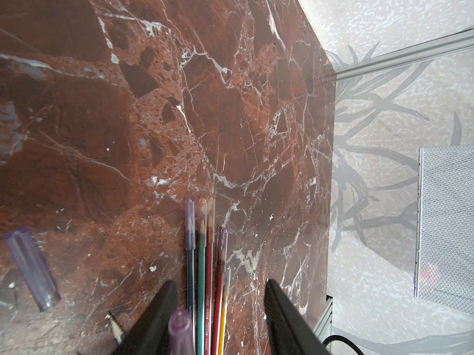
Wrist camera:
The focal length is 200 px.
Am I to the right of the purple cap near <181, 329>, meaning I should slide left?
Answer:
yes
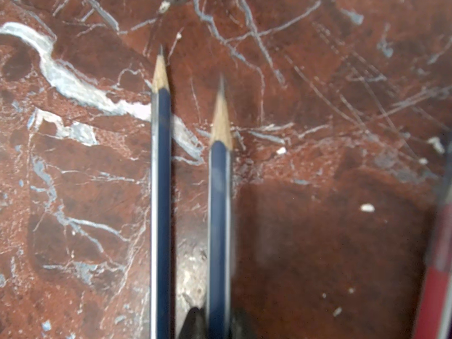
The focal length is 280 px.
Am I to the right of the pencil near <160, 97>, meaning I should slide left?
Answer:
yes
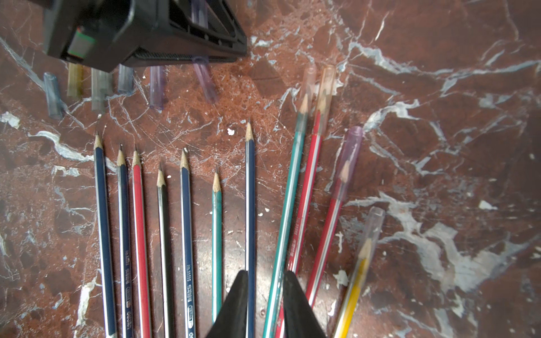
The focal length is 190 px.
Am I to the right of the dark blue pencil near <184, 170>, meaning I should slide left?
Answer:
yes
